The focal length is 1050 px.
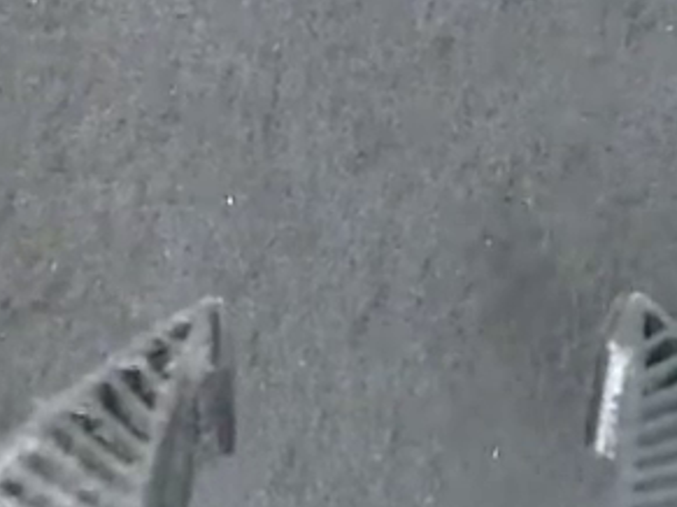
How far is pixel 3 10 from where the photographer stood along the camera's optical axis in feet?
0.620

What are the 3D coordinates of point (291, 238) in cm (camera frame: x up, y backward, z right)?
(0.3, -17.8, -0.8)

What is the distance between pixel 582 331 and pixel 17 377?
0.308ft

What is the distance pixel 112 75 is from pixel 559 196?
0.080 metres

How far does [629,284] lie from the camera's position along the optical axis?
6.72 inches

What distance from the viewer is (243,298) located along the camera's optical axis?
17.7 centimetres

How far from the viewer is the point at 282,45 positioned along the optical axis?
18.3 centimetres

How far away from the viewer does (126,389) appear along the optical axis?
0.365 ft

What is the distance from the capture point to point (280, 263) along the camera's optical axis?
0.581 ft

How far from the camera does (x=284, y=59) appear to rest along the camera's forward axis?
18.2 cm

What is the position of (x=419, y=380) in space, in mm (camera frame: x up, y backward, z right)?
(-20, -172, 13)

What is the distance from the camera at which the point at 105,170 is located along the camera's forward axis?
0.183 m

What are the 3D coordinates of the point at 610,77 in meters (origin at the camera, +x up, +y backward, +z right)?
(0.029, -0.176, 0.045)

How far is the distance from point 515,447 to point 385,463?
21 millimetres

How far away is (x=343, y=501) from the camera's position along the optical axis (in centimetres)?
17.0

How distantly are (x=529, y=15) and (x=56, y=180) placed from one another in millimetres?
86
